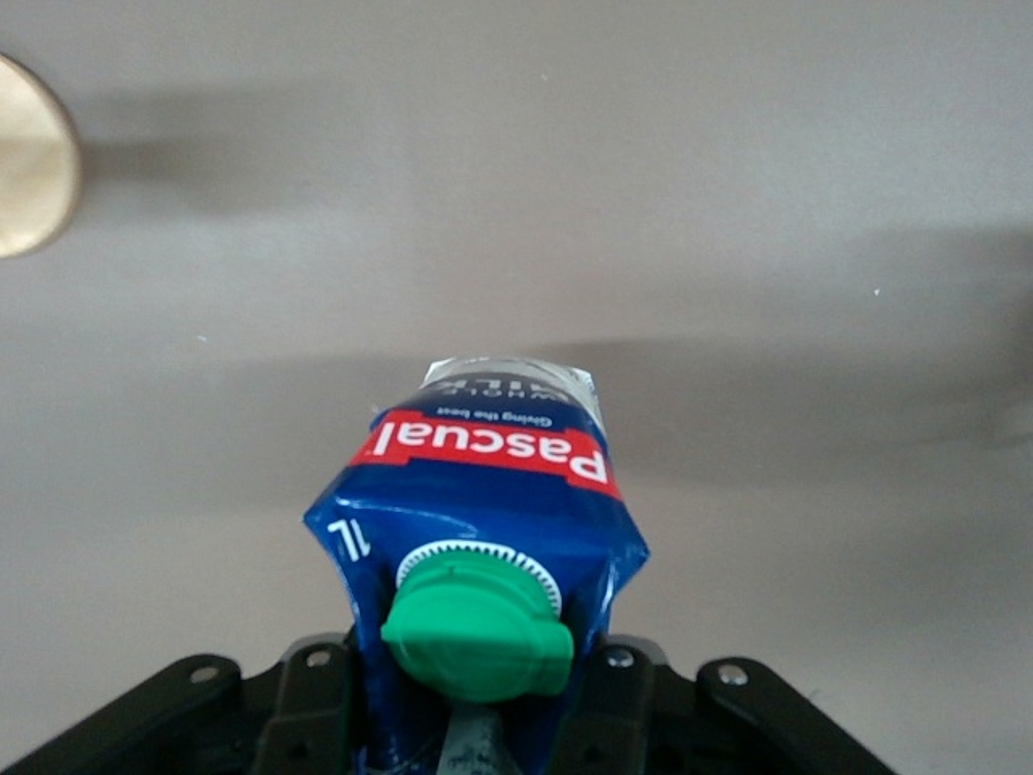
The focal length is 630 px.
Q: Tell me the width of the green cap in the real world. Tell me briefly.
A: Maybe 1.3 in.
Q: How far does the green cap lie from the point of view of this shot? Tell me briefly.
A: Approximately 4.2 in.
